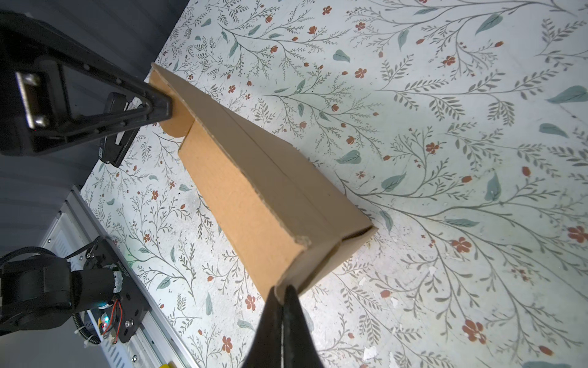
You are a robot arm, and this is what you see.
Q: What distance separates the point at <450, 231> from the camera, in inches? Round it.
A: 9 inches
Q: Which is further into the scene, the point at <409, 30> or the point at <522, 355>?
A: The point at <409, 30>
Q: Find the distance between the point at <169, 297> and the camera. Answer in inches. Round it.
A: 14 inches
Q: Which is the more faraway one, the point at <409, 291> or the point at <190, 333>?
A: The point at <190, 333>
